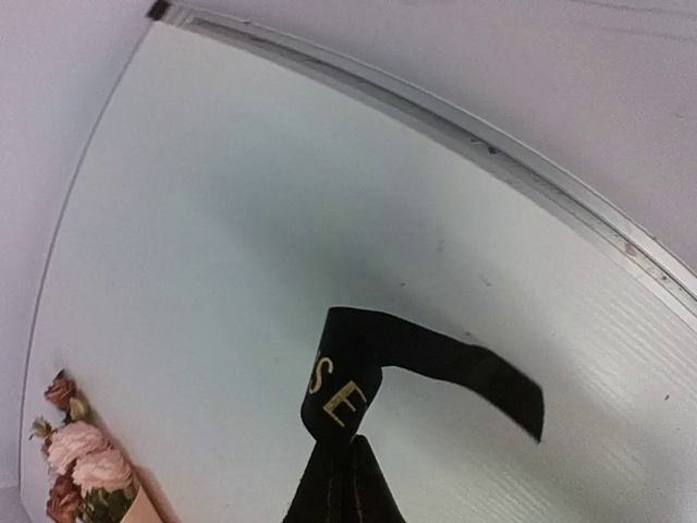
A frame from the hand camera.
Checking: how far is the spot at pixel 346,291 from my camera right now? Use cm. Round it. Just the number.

23

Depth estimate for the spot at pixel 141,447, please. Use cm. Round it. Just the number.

32

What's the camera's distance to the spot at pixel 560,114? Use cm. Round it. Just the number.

19

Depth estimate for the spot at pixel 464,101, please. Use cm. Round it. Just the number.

21

